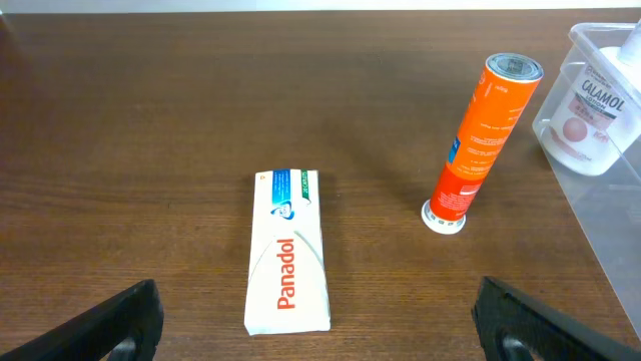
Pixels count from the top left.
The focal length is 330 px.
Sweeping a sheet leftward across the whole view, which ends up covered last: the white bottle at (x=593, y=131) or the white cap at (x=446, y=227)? the white cap
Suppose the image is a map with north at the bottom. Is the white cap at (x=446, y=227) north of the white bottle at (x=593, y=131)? yes
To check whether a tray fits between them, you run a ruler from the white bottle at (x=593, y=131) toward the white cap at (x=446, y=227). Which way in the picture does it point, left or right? left
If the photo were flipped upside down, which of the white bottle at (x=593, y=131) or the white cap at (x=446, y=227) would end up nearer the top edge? the white cap
